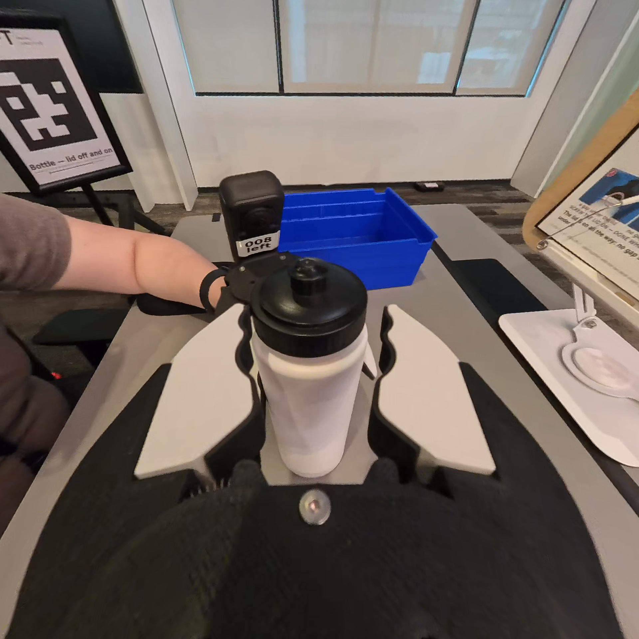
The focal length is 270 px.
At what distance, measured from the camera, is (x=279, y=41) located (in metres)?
2.075

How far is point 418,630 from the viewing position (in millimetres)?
37

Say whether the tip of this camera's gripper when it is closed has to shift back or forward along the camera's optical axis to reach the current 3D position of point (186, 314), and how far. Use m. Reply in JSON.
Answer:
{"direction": "forward", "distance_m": 0.292}

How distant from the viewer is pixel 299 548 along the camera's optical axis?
0.045 metres

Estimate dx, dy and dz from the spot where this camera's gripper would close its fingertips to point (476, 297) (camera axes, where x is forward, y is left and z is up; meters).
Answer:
(0.326, -0.277, 0.033)

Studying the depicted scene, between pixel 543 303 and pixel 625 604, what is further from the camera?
pixel 543 303

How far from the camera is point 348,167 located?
2.702 m

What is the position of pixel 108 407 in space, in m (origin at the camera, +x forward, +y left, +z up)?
(0.325, 0.255, -0.107)

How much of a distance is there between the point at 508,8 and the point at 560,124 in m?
1.021

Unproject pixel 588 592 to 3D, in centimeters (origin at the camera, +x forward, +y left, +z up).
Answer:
(4.3, -4.4, -4.4)

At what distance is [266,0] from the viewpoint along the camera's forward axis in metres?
1.924

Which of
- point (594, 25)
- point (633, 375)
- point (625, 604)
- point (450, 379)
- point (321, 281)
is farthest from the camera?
point (594, 25)

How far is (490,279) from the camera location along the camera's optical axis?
1.671 ft

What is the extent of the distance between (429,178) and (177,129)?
245.2 cm

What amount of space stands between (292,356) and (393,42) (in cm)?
310.1

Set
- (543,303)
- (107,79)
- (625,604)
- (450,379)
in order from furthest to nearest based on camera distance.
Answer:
(107,79) → (543,303) → (625,604) → (450,379)

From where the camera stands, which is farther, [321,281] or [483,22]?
[483,22]

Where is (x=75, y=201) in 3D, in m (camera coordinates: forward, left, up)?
(1.372, 1.251, 0.602)

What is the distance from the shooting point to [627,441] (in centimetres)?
29.6

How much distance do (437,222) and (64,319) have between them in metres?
0.881

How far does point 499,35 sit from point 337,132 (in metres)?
1.483

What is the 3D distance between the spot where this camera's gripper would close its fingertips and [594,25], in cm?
373.3

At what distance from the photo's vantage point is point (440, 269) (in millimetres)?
530

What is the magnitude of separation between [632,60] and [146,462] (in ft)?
12.868

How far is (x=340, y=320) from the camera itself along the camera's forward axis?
0.131 m

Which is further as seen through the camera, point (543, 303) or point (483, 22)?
point (483, 22)

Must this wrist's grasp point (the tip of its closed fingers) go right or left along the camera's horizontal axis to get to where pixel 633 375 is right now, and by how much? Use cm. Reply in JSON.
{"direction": "right", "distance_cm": 40.8}
